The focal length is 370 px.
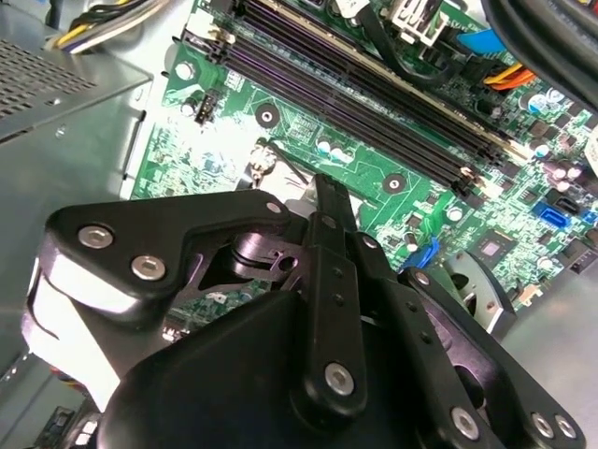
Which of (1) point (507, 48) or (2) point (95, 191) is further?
(2) point (95, 191)

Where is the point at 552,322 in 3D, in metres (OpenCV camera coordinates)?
(0.163, 0.063, 0.234)

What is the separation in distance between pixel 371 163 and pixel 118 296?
152 millimetres

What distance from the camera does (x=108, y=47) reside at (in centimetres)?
17.8

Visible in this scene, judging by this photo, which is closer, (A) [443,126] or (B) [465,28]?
(B) [465,28]

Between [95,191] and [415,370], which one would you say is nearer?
[415,370]

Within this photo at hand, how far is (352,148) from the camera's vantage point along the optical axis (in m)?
0.190

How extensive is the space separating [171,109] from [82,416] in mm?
149

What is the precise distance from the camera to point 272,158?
192 mm

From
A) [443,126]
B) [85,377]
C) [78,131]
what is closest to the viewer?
[85,377]

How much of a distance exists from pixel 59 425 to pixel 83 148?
0.388 feet

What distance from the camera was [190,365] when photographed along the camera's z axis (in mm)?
61

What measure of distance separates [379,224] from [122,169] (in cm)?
14.8

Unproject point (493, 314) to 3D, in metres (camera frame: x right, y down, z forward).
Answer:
(0.082, 0.038, 0.154)

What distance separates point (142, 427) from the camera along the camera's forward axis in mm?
50

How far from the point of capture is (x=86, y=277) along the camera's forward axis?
66mm

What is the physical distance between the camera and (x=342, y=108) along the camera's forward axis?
0.582ft

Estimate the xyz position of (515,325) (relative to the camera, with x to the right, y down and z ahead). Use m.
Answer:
(0.144, 0.068, 0.243)

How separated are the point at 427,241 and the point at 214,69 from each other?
0.145 m

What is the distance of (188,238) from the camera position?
8.5cm

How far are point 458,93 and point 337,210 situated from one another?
0.289ft

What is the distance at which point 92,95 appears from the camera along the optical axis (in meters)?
0.141

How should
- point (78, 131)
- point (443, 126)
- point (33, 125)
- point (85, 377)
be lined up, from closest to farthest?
point (85, 377) → point (33, 125) → point (78, 131) → point (443, 126)
